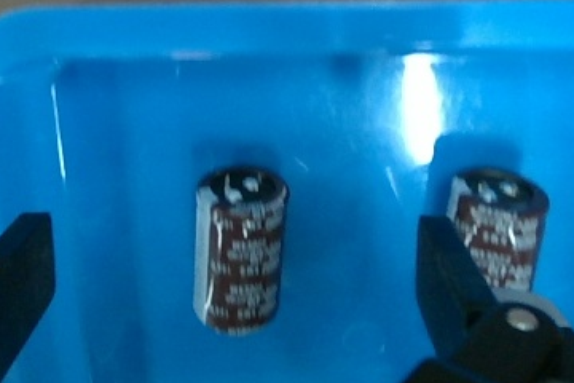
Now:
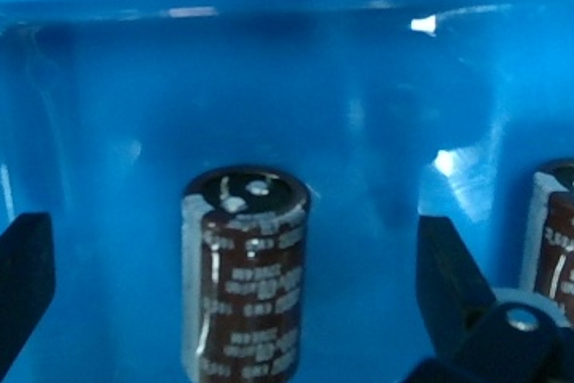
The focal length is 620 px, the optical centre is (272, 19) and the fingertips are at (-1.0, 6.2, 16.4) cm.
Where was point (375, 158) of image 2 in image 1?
[338, 165]
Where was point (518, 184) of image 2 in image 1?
[443, 185]
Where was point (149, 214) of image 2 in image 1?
[170, 199]
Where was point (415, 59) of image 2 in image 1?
[372, 97]
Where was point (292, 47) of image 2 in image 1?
[280, 84]
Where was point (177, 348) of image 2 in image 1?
[191, 296]
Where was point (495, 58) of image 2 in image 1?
[431, 98]
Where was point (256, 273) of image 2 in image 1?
[249, 245]
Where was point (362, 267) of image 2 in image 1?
[327, 241]
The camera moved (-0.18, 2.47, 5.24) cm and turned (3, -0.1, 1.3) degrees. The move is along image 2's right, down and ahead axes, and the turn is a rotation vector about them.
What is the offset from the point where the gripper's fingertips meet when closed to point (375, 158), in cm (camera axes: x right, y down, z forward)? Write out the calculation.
Same point in image 1: (338, 165)
Lens distortion: small
Corrected for the turn = (338, 165) rotated by (-3, 0.1, -1.3) degrees = (344, 198)
Parallax in y = 198 - 158 = 40 px
Pixels from centre = 198 - 19 = 179 px
Depth = (focal length * move down - pixels from centre * move ahead) / parallax = (620 * 2.47 - 179 * 5.24) / 40 = (1531.4 - 937.96) / 40 = 593.44 / 40 = 14.8 cm
Right of the camera = (x - centre x) * depth / focal length = (375 - 272) * 14.8 / 620 = 2.5 cm
Down from the camera = (y - centre y) * depth / focal length = (158 - 19) * 14.8 / 620 = 3.3 cm
Offset = (right, down, depth) - fingertips = (2.5, 3.3, 14.8) - (-1.0, 6.2, 16.4) = (3.5, -2.9, -1.6) cm
Would the fingertips close on that exact spot? no
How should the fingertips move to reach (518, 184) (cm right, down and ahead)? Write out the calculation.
Same point in image 1: (443, 185)
Lens distortion: small
Corrected for the turn = (443, 185) rotated by (-3, 0.1, -1.3) degrees = (451, 216)
Parallax in x = 451 - 518 = -67 px
Pixels from centre = 451 - 272 = 179 px
Depth = (focal length * move right - pixels from centre * move ahead) / parallax = (620 * (-0.18) - 179 * 5.24) / (-67) = (-111.6 - 937.96) / (-67) = -1049.56 / (-67) = 15.7 cm
Right of the camera = (x - centre x) * depth / focal length = (518 - 272) * 15.7 / 620 = 6.2 cm
Down from the camera = (y - centre y) * depth / focal length = (184 - 19) * 15.7 / 620 = 4.2 cm
Offset = (right, down, depth) - fingertips = (6.2, 4.2, 15.7) - (-1.0, 6.2, 16.4) = (7.2, -2.0, -0.7) cm
Would the fingertips close on that exact spot? no
